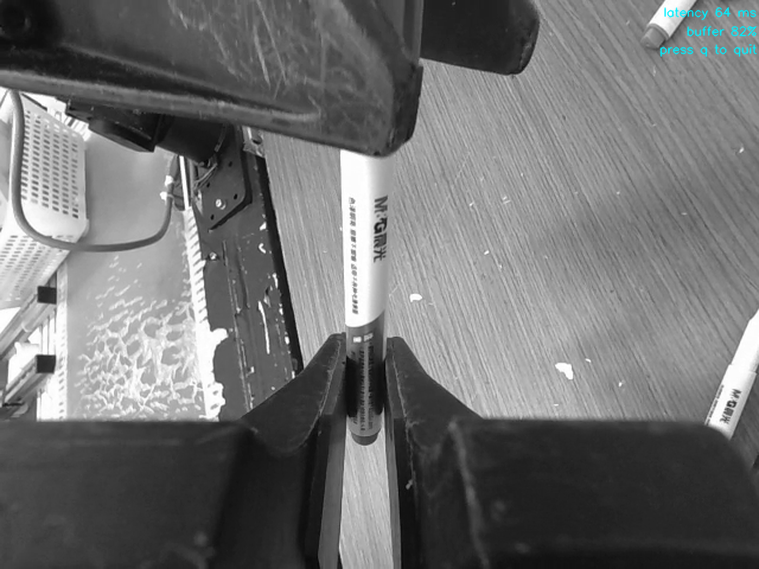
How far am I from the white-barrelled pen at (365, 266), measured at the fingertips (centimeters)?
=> 5.5 cm
